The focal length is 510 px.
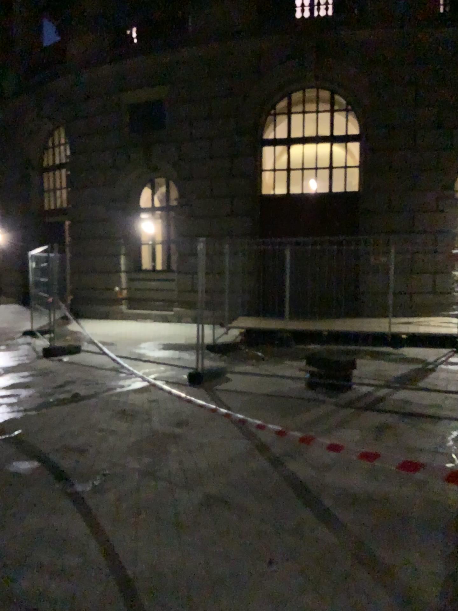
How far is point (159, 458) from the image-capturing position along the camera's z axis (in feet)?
13.1

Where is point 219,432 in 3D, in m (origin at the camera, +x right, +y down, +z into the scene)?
(-0.08, 1.25, 4.81)

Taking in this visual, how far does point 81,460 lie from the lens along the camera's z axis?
154 inches

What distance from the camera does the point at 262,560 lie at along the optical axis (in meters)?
2.61

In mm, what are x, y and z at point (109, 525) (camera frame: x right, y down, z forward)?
(-676, 1293, 2922)

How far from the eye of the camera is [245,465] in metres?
3.92

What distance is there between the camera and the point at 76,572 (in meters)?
2.46

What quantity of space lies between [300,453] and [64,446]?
196 centimetres

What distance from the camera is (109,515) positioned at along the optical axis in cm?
304

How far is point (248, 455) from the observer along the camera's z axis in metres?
4.13

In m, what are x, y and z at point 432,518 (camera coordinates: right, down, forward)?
(1.25, 1.34, 3.13)

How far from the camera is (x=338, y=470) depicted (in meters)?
3.92

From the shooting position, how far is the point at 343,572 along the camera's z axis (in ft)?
8.27

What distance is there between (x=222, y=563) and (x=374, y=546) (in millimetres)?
844
